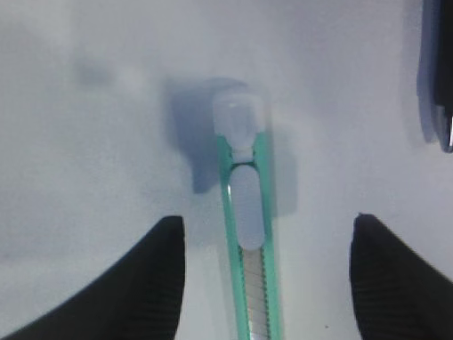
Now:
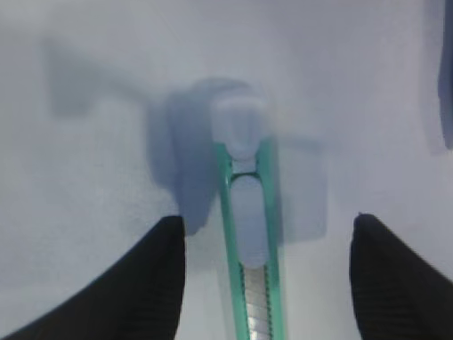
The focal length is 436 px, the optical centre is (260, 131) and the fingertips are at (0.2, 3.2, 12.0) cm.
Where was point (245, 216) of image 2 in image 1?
[243, 202]
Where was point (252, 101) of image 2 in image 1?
[249, 97]
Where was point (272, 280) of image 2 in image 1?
[268, 262]
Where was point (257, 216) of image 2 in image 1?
[254, 202]
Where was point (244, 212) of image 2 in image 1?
[242, 198]
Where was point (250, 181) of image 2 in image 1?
[248, 170]
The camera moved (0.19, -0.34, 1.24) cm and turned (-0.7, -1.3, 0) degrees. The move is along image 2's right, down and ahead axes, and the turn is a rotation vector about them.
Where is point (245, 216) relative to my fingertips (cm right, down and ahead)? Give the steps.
Same point in image 1: (243, 202)
Lens distortion: small
Corrected for the turn = (243, 202) rotated by (0.7, 1.3, 0) degrees = (253, 196)
Parallax in y = 196 - 216 = -20 px
Pixels from centre = 196 - 131 = 65 px
Depth = (focal length · move down - pixels from centre · move ahead) / parallax = (436 · (-0.34) - 65 · 1.24) / (-20) = (-148.24 - 80.6) / (-20) = -228.84 / (-20) = 11.4 cm
Right of the camera = (x - centre x) · depth / focal length = (245 - 260) · 11.4 / 436 = -0.4 cm
Down from the camera = (y - centre y) · depth / focal length = (216 - 131) · 11.4 / 436 = 2.2 cm
From the fingertips = (right, down, depth) - fingertips = (-0.4, 2.2, 11.4) - (0.2, 3.2, 12.0) = (-0.6, -1.0, -0.6) cm
Is that point where the fingertips would close? maybe
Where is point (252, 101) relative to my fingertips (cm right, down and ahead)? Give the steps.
Same point in image 1: (249, 97)
Lens distortion: small
Corrected for the turn = (249, 97) rotated by (0.7, 1.3, 0) degrees = (259, 92)
Parallax in y = 92 - 101 = -9 px, too small to triangulate
Depth ≈ 11.4 cm
Right of the camera = (x - centre x) · depth / focal length = (252 - 260) · 11.4 / 436 = -0.2 cm
Down from the camera = (y - centre y) · depth / focal length = (101 - 131) · 11.4 / 436 = -0.8 cm
From the fingertips = (right, down, depth) - fingertips = (-0.2, -0.8, 11.4) - (0.2, 3.2, 12.0) = (-0.4, -4.0, -0.6) cm
Is that point where the fingertips would close? no
